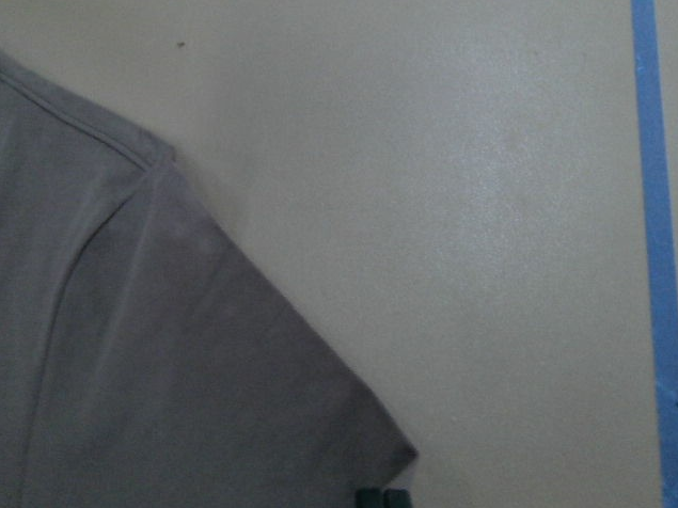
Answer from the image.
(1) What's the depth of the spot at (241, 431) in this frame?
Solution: Roughly 7.3 inches from the viewpoint.
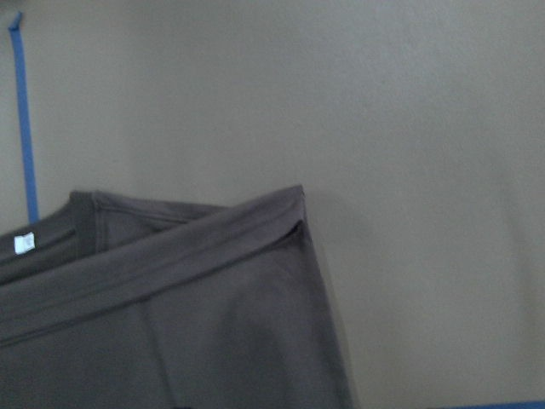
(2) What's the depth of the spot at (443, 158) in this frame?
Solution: Roughly 10.0 inches from the viewpoint.
